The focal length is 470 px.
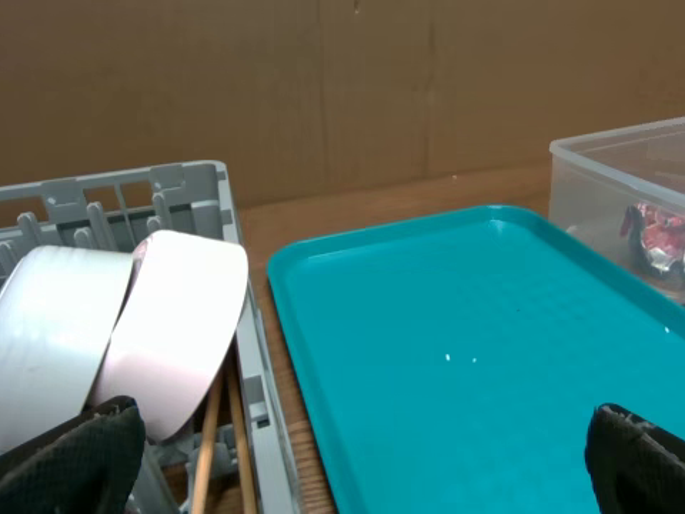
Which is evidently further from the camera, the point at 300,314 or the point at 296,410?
the point at 300,314

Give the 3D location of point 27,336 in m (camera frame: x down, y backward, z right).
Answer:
(0.036, -0.216, -0.142)

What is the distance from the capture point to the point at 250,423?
0.181 meters

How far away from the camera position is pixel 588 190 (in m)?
0.419

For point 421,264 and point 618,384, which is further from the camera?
point 421,264

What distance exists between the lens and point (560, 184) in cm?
45.5

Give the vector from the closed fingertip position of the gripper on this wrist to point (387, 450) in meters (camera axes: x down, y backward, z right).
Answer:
(0.081, -0.180, 0.023)

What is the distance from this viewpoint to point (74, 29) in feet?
1.533

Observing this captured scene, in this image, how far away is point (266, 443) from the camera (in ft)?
0.553

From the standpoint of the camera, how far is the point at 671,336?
34.0 centimetres

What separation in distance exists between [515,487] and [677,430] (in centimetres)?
11.3

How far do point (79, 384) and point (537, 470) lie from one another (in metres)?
0.241

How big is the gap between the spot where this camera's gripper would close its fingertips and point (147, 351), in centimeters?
16.0

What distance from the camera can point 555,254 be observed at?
453mm

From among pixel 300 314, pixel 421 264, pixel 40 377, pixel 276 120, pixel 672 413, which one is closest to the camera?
pixel 40 377

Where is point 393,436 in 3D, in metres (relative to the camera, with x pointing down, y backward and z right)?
(0.110, -0.284, 0.031)

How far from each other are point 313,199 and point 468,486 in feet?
1.401

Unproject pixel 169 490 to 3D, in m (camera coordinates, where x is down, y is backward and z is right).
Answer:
(0.123, -0.246, -0.091)

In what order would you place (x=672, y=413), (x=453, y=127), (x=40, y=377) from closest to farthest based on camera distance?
(x=40, y=377) → (x=672, y=413) → (x=453, y=127)

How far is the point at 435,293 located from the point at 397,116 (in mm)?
287

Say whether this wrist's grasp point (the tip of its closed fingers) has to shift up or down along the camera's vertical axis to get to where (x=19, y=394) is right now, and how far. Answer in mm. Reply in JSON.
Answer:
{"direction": "down", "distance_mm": 27}

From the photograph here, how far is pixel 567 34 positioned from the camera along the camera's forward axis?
605mm

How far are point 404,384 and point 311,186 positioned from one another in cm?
35.6

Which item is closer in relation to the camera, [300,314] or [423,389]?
[423,389]

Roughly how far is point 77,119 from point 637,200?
55.3cm

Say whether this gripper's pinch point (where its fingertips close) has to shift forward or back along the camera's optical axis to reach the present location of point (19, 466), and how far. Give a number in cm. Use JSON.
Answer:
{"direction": "back", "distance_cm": 2.8}

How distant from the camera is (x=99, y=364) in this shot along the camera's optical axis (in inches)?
8.50
